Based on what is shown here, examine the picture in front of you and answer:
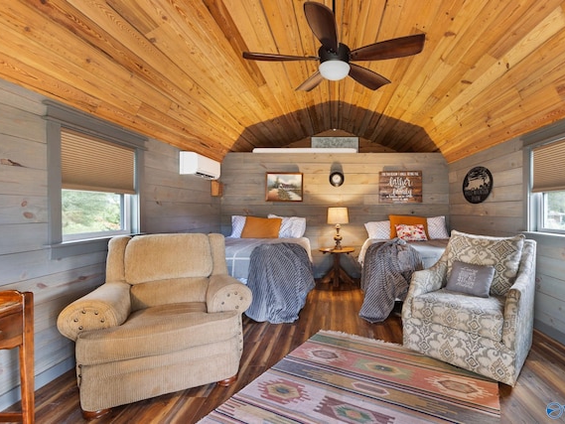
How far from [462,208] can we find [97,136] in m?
4.55

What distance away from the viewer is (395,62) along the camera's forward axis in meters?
2.75

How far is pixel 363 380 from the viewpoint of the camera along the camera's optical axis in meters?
1.91

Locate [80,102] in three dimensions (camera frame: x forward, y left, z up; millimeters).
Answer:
(2172, 1498, 813)

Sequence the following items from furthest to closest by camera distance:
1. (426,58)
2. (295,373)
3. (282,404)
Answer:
(426,58), (295,373), (282,404)

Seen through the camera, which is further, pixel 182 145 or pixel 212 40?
pixel 182 145

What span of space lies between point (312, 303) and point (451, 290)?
1.67 metres

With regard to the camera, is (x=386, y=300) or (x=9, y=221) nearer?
(x=9, y=221)

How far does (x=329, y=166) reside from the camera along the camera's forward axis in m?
4.77

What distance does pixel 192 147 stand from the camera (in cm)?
392

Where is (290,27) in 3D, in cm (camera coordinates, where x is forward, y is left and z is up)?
(240, -7, 154)

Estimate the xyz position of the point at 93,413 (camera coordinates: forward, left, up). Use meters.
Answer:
(1.63, 1.05, -1.12)

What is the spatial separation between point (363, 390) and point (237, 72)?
293cm

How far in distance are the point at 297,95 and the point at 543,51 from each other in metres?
2.55

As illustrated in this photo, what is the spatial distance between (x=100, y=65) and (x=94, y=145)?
70 centimetres

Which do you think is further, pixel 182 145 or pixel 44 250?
pixel 182 145

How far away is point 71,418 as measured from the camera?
1.64 meters

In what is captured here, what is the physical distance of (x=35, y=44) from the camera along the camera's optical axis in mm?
1637

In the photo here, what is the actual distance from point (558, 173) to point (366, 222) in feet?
8.19

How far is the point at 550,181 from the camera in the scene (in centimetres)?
257

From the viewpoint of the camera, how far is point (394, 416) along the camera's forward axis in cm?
158

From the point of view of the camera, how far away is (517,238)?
230cm

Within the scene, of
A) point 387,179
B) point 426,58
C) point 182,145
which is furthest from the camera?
point 387,179
